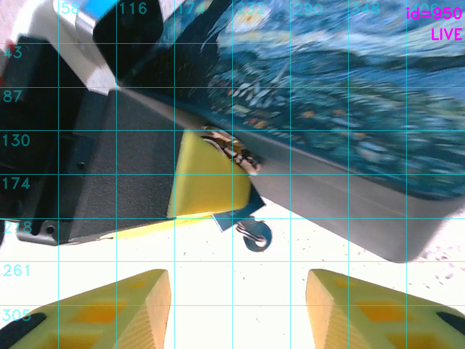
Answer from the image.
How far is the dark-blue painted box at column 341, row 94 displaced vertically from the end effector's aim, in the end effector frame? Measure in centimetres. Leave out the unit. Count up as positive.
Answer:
+5.4
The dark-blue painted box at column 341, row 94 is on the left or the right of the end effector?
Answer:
right
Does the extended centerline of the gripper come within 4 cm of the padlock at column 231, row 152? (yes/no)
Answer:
Yes.
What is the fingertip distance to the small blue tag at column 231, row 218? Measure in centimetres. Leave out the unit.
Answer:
3.9
